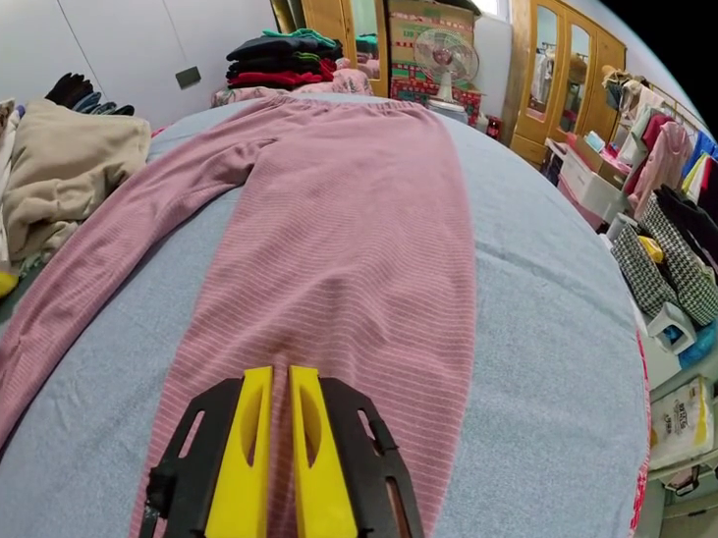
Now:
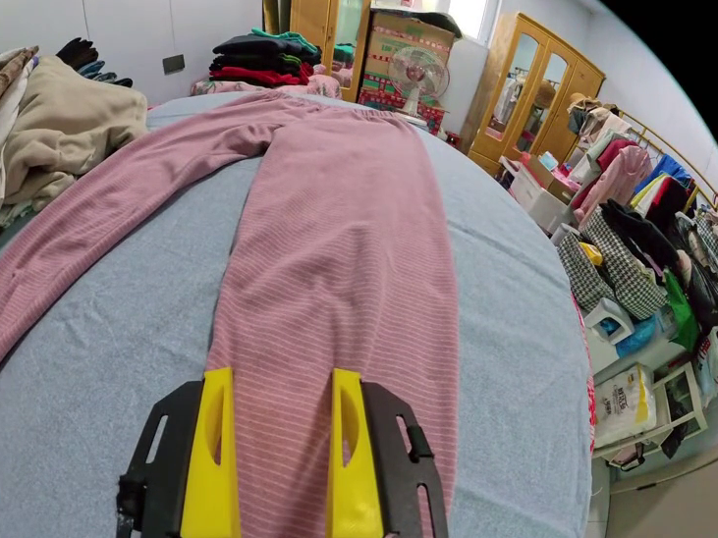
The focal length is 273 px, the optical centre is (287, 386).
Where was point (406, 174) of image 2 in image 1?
[423, 180]
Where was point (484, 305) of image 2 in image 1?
[516, 377]
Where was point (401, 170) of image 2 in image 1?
[417, 176]
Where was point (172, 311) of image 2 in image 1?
[134, 403]
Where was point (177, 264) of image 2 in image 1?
[143, 342]
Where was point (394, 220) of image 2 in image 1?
[398, 255]
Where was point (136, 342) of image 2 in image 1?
[104, 434]
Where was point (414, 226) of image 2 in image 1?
[425, 260]
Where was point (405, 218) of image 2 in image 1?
[414, 249]
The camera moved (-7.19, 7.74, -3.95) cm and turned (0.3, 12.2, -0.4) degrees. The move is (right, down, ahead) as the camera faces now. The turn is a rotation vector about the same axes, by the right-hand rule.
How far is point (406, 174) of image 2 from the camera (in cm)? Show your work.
Same point in image 1: (423, 180)
Lens distortion: too large to triangulate
Estimated depth ≈ 31.7 cm
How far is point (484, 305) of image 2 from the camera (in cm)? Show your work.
Same point in image 1: (516, 377)
Lens distortion: too large to triangulate
Estimated depth ≈ 23.1 cm
